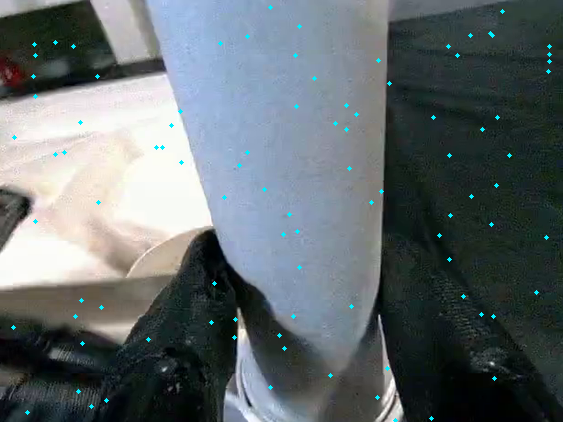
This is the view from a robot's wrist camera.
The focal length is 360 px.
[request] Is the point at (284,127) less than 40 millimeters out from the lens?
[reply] no
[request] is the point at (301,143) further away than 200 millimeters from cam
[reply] no
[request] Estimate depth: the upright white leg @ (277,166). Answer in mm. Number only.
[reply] 67
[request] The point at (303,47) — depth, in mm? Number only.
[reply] 57
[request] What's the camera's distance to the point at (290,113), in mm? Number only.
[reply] 62
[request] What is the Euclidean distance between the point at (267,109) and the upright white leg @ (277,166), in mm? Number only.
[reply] 11
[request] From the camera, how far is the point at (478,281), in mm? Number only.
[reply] 241
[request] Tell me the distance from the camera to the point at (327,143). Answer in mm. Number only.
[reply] 66
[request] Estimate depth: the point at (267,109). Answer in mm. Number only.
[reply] 62
